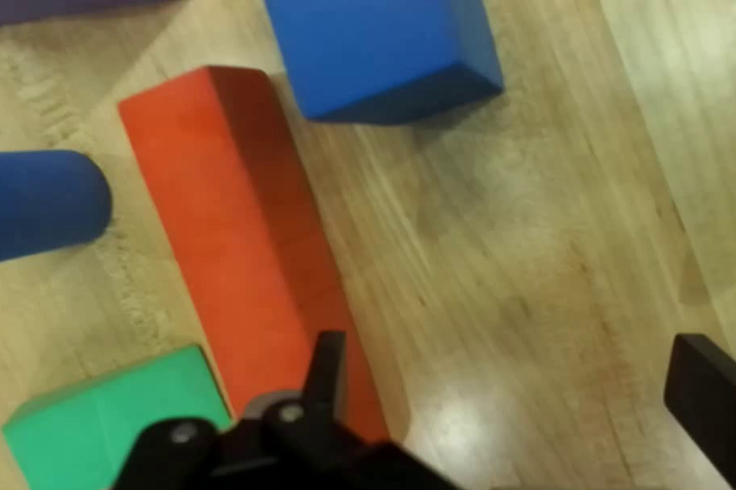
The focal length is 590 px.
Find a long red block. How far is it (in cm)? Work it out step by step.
Location: (231, 241)
Opposite edges: (188, 291), (327, 240)
Size in the image = √((327 − 188)² + (291 − 240)²) = 148 px
True size ≈ 5.1 cm
Depth = focal length × true size / size in the image = 590 × 5.1 / 148 = 20.3 cm
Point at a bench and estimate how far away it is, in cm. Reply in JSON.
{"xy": [592, 241], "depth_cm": 19.3}
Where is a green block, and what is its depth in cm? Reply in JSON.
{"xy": [115, 434], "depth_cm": 22.1}
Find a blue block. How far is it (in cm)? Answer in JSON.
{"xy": [376, 56], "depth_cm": 12.5}
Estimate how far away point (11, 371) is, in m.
0.278
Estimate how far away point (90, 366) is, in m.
0.264
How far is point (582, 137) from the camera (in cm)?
18.5
